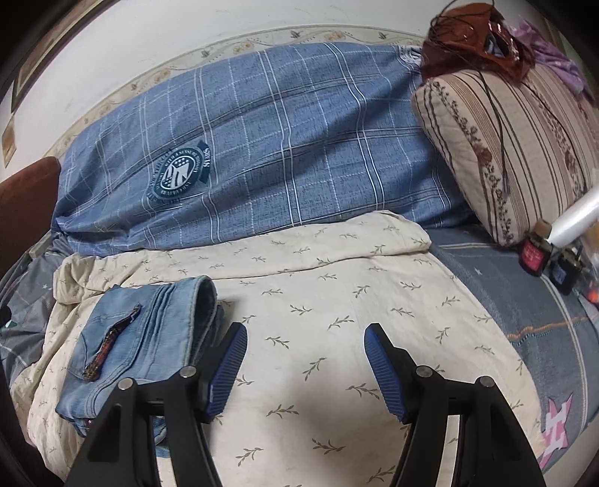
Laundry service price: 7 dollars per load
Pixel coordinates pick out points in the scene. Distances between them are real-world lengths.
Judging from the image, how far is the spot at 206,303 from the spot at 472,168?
41.3 cm.
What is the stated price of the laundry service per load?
7 dollars
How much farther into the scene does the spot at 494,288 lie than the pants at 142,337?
4.4 cm.
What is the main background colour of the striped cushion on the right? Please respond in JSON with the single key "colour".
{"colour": "beige"}
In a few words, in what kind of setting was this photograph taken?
A home interior, on fabric-covered furniture
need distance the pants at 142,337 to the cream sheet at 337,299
22.0 cm.
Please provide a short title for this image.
Gripper Facing Folded Denim
